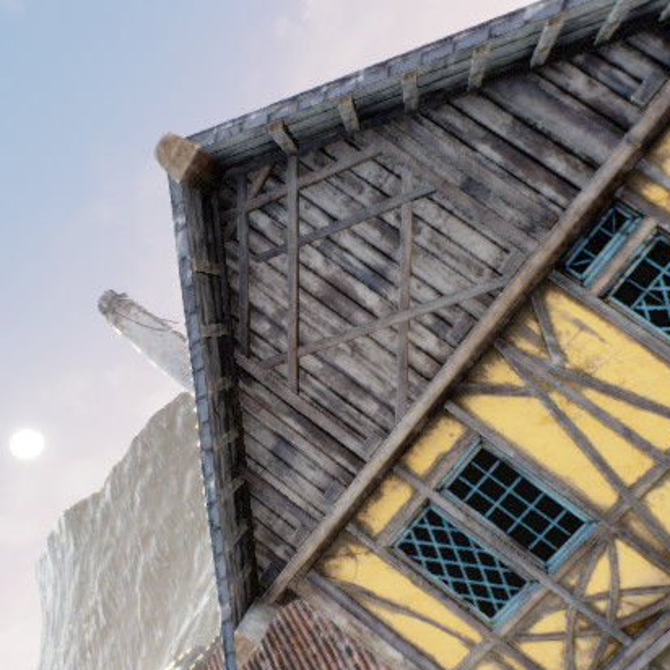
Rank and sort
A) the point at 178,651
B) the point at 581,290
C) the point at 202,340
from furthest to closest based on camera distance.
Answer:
the point at 178,651 → the point at 581,290 → the point at 202,340

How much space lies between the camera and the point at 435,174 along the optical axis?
15.3 feet

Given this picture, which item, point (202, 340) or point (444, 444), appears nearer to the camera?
point (202, 340)

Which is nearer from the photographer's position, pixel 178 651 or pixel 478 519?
pixel 478 519

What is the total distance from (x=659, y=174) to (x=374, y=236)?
2.32 meters

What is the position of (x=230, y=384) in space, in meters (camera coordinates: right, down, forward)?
(-1.01, 0.48, 4.90)

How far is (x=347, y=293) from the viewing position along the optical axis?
4.83 meters

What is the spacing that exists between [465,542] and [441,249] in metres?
2.77

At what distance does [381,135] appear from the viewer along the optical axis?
15.6 ft

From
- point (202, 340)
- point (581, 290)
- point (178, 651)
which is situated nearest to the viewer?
point (202, 340)

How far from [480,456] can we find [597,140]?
276cm

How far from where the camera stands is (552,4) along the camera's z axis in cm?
390

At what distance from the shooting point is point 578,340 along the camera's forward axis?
477 cm

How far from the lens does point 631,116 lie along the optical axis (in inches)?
175

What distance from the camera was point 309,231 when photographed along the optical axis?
16.0 ft

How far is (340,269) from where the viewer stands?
4838 mm

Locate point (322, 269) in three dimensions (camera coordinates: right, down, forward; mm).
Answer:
(-125, -576, 4862)

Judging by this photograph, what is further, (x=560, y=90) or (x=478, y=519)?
(x=478, y=519)

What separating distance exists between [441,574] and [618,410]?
2.24m

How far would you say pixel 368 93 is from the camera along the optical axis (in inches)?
167

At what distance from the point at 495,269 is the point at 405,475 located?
2057mm

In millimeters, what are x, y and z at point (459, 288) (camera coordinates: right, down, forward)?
(1059, -374, 4674)

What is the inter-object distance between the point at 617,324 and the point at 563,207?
1.11m
